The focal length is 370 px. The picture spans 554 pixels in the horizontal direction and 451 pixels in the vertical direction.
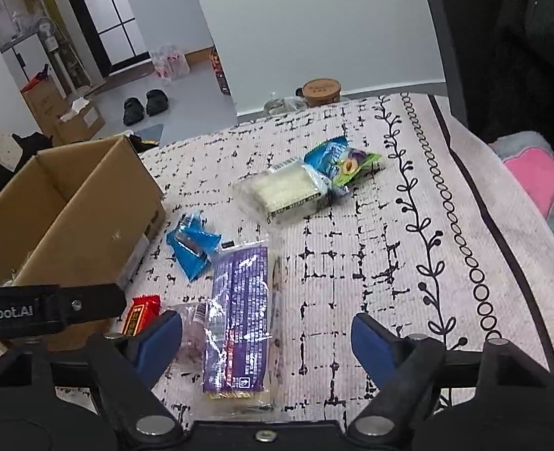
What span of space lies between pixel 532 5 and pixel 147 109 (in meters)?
1.980

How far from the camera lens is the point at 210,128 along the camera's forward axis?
1589 millimetres

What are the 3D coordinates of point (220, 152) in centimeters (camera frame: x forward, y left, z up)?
(41.7, 6.4, 8.3)

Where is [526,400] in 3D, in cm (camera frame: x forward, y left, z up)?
(5.5, -4.9, -3.4)

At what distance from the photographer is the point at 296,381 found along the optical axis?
211 mm

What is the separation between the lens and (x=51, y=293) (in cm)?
12.5

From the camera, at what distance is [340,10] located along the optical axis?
3.767ft

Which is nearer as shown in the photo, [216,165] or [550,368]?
[550,368]

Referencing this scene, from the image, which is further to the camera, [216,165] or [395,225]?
[216,165]

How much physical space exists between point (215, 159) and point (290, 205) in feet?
0.515

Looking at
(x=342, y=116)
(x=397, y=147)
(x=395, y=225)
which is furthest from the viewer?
(x=342, y=116)

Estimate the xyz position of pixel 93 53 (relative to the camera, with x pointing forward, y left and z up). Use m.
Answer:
(2.815, 1.640, 1.551)

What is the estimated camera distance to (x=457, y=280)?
0.214m

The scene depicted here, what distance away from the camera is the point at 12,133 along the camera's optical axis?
4.977 ft

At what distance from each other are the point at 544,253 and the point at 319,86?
118.0 cm

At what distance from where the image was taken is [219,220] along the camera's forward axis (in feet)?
1.117

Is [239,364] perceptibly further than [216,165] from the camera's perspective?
No

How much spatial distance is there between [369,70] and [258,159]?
43.69 inches

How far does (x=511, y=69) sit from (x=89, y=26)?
11.330 ft

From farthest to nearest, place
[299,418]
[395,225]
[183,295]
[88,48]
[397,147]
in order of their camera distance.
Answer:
[88,48] → [397,147] → [183,295] → [395,225] → [299,418]

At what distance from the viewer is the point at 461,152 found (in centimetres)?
29.5

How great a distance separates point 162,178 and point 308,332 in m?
0.274

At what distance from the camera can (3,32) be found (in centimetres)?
212.2
